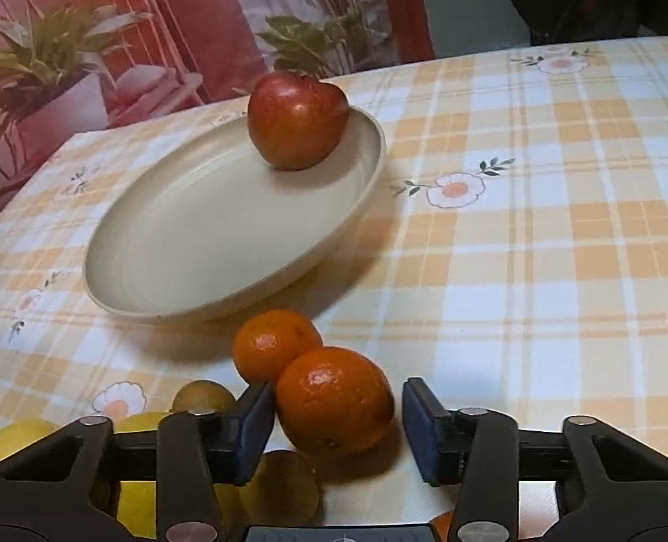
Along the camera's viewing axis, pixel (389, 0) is 86.6cm out.
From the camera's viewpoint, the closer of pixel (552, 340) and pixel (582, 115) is pixel (552, 340).
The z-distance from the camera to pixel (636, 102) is 25.8cm.
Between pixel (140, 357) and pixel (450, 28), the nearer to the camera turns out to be pixel (140, 357).
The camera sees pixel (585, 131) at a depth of 25.4cm.
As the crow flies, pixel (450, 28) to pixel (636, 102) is 120.9cm.
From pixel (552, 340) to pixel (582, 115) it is 16.8cm.
